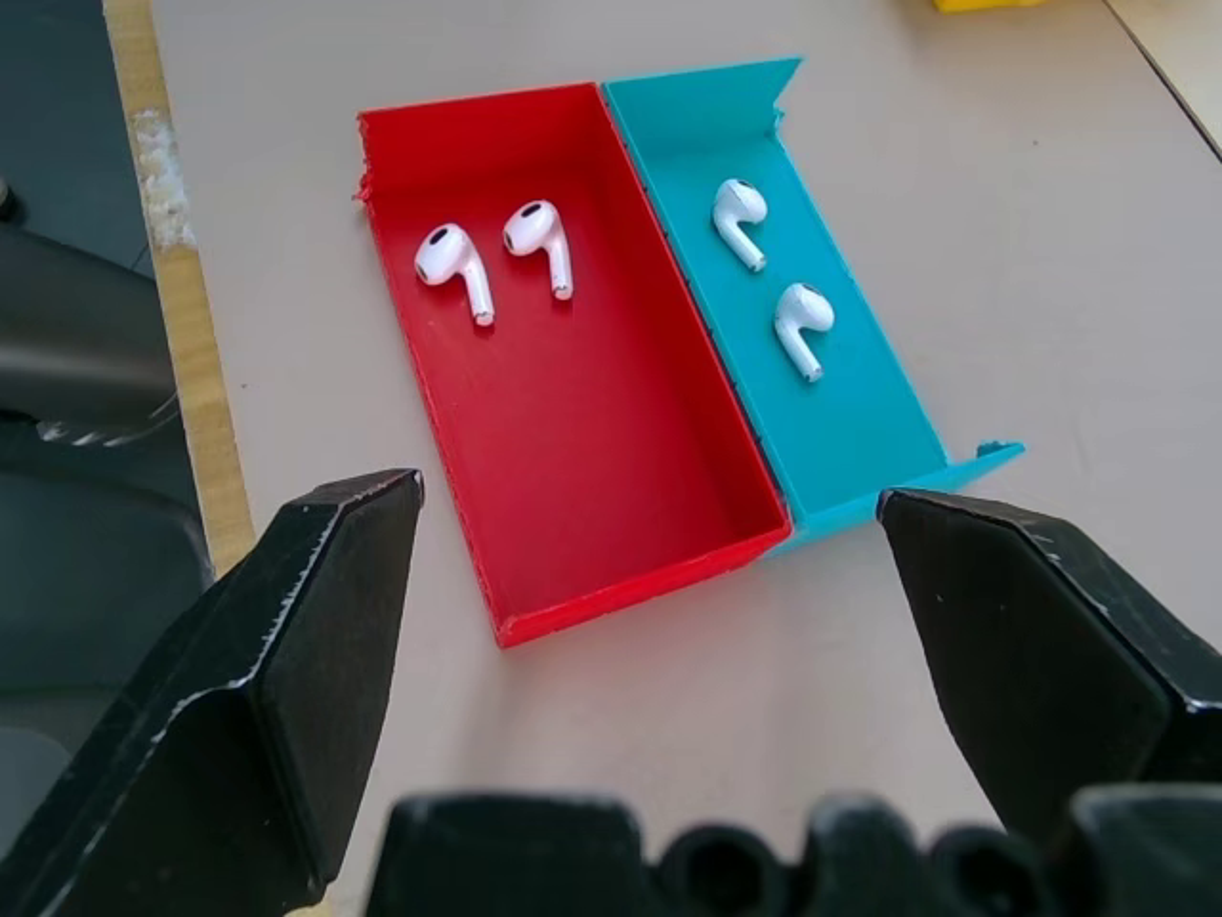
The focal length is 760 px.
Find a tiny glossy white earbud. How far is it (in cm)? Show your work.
Pixel: (799, 310)
Edge pixels: (794, 364), (811, 289)
Span in pixels = sqrt((811 - 794)**2 + (364 - 289)**2) = 77 px
Real span ~ 2.7 cm
Depth = focal length * real span / span in pixels = 760 * 2.7 / 77 = 26.6 cm
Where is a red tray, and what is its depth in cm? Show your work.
Pixel: (613, 486)
Edge pixels: (420, 384), (692, 300)
Span in pixels = sqrt((692 - 420)**2 + (384 - 300)**2) = 285 px
Real span ~ 8.4 cm
Depth = focal length * real span / span in pixels = 760 * 8.4 / 285 = 22.4 cm
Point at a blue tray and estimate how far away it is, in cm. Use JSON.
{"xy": [846, 438], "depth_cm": 24.6}
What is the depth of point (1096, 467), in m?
0.261
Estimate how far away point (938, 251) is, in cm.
28.7
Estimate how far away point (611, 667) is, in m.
0.202
